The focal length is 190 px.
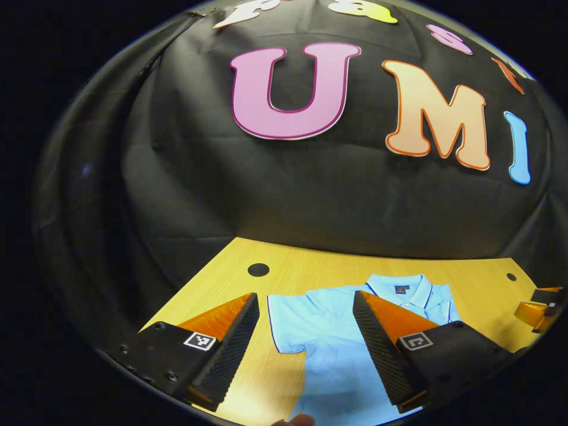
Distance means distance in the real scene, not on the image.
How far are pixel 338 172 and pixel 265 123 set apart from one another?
0.666ft

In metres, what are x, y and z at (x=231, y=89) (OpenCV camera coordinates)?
(-0.141, -0.340, 0.353)

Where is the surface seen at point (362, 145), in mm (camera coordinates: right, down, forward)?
(158, -162, 344)

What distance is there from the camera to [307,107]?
1.090 feet

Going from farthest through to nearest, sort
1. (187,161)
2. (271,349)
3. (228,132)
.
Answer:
1. (187,161)
2. (228,132)
3. (271,349)

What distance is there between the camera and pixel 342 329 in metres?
0.25

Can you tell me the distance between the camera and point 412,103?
265 millimetres

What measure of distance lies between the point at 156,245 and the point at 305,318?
1.882 feet

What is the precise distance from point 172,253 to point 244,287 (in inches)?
14.36

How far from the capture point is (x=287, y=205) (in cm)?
46.6

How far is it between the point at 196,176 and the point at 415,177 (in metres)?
0.55

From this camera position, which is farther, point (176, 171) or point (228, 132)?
point (176, 171)

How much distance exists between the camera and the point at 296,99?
33.1cm

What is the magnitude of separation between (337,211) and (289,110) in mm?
286

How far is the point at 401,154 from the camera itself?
32.4 cm

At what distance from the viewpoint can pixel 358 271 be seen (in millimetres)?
419

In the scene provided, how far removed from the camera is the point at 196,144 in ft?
1.43

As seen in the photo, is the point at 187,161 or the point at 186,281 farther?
the point at 186,281

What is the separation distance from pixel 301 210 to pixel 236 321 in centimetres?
38.0

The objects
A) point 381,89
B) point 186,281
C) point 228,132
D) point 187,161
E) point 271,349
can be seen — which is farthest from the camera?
point 186,281

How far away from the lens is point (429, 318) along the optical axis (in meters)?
0.22

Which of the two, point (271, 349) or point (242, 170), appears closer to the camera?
point (271, 349)

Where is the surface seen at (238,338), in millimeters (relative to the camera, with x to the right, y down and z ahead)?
(-31, 86, 88)
